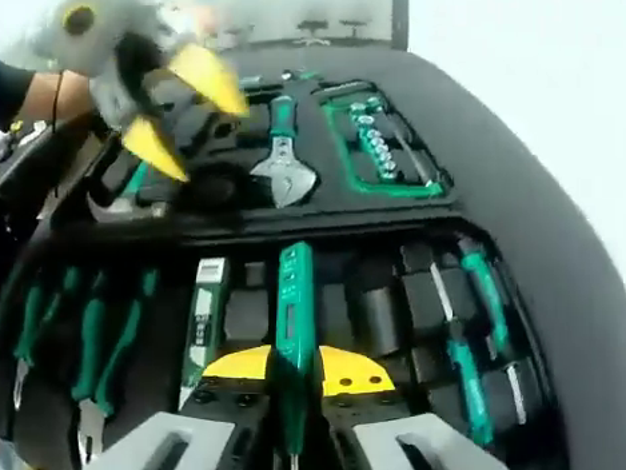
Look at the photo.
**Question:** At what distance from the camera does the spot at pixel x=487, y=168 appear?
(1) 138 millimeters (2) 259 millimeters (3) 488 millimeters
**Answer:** (2) 259 millimeters

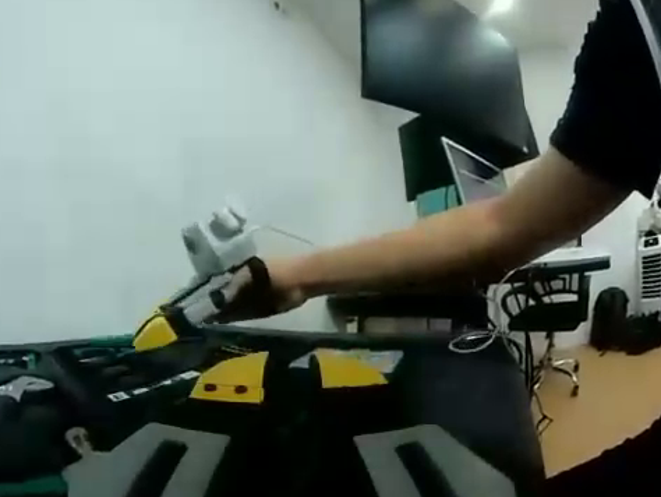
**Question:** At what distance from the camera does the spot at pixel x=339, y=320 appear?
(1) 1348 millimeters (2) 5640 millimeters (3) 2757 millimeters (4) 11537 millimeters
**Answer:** (1) 1348 millimeters

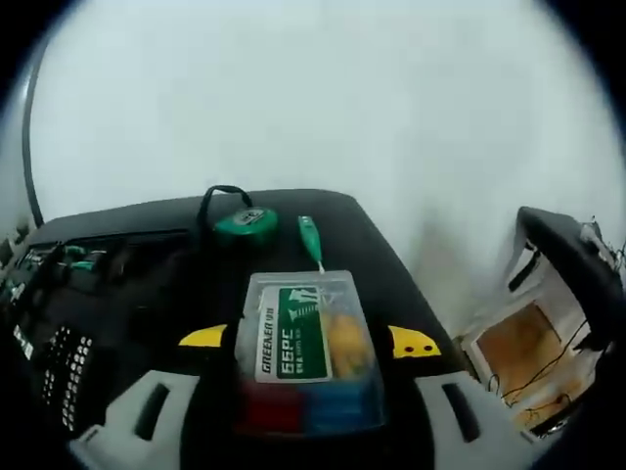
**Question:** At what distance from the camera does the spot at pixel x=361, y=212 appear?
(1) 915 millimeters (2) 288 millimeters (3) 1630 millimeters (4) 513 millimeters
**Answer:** (2) 288 millimeters

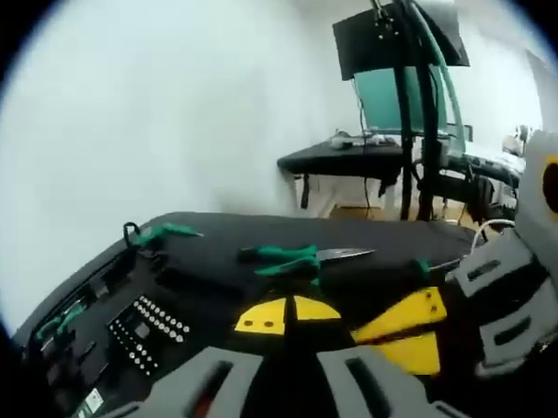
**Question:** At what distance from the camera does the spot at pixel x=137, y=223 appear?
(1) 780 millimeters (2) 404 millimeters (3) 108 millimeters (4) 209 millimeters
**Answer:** (2) 404 millimeters

